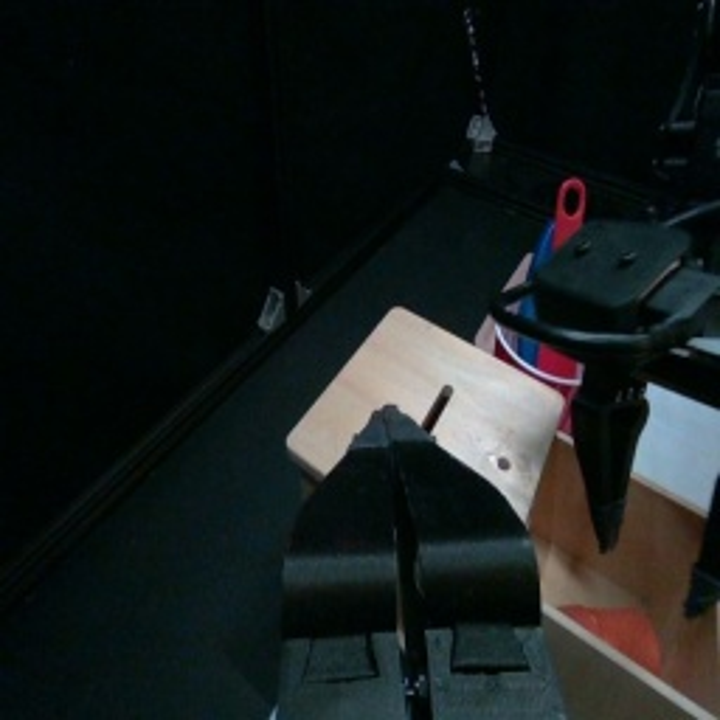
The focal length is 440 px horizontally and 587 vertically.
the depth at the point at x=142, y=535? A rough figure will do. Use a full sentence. The image puts the point at x=142, y=535 at a depth of 0.37 m.
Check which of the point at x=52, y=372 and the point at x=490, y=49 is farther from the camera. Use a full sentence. Seen from the camera, of the point at x=52, y=372 and the point at x=490, y=49 the further one is the point at x=490, y=49.
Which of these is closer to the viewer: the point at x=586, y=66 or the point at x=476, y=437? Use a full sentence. Between the point at x=586, y=66 and the point at x=476, y=437, the lens is nearest to the point at x=476, y=437.
